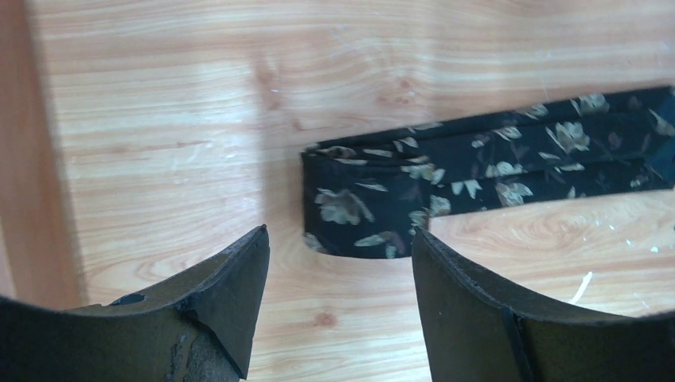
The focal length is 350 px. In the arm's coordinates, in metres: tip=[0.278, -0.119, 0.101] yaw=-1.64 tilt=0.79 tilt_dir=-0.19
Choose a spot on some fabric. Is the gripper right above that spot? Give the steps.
Fabric: pixel (584, 146)
Spot straight below the gripper: (331, 216)
Offset right in the image ~ 0.184 m
Offset up in the image ~ 0.044 m
Image right, in the arm's axes = (cos(yaw), sin(yaw)) = (cos(-1.64), sin(-1.64)) = (-0.069, -0.998)
Image up, in the arm's axes = (-sin(yaw), cos(yaw)) = (0.998, -0.069)
Move = offset right * image right + offset up * image up = 0.184 * (-0.069, -0.998) + 0.044 * (0.998, -0.069) = (0.031, -0.187) m
Target = tip + move = (0.278, -0.119) + (0.031, -0.187) = (0.309, -0.306) m
Distance to move = sqrt(0.031**2 + (-0.187)**2) = 0.190 m
Lined up (within 0.02 m)? 0.190 >= 0.02, so no
